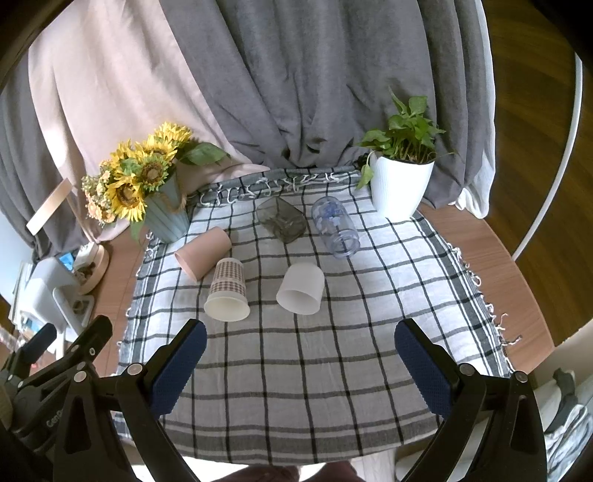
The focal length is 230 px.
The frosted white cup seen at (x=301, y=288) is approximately 0.064 metres in width.
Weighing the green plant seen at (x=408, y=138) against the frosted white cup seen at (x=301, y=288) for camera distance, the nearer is the frosted white cup.
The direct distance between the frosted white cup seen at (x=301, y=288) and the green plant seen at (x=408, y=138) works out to 0.361 metres.
